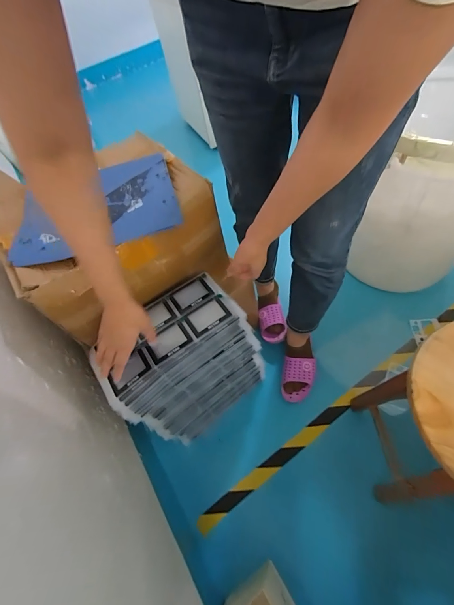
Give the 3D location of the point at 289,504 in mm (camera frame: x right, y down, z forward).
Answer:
(171, 549, 790)

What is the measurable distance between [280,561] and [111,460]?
0.492m

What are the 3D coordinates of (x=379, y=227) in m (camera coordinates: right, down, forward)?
(0.436, -0.214, 0.820)

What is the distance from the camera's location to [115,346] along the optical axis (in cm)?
52.2

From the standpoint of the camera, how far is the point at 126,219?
0.587 m

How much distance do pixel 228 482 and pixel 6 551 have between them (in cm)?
50.8

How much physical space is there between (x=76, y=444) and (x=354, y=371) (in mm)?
774

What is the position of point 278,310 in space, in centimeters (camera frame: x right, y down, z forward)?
(17.3, 2.8, 96.9)

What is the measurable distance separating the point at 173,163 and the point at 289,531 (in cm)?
94.7

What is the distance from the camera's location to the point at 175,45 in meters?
1.457

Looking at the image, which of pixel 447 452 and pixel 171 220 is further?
pixel 171 220

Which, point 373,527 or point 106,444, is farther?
point 373,527

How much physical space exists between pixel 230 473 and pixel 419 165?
0.886 m

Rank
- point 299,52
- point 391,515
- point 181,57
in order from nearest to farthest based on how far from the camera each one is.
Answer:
point 299,52 < point 391,515 < point 181,57

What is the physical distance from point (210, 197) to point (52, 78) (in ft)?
1.193

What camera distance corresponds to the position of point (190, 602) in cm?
52.9

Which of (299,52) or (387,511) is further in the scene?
(387,511)

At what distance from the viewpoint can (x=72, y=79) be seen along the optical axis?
293 mm

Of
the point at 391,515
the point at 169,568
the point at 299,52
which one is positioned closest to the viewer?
the point at 299,52

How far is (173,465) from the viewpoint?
2.795 feet

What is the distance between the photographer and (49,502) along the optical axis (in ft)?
1.537

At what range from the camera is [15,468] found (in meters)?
0.434

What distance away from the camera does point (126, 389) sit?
0.564 meters
